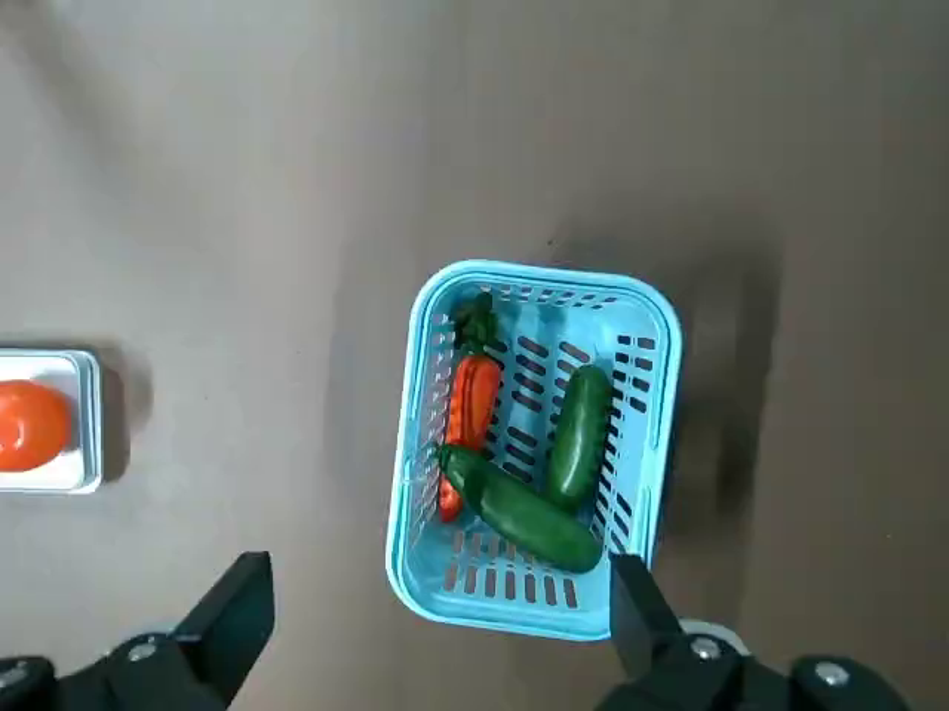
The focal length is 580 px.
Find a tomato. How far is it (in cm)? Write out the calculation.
Location: (31, 422)
Edges: (36, 382), (36, 467)
Size in pixels = 467 − 382 = 85 px
Actual size ≈ 7.8 cm
Distance from the camera = focal length × actual size / size in pixels = 580 × 7.8 / 85 = 53.2 cm
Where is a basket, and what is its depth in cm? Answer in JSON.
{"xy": [541, 279], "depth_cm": 41.6}
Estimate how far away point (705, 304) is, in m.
0.562
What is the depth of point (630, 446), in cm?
47.0
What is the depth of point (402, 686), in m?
0.601
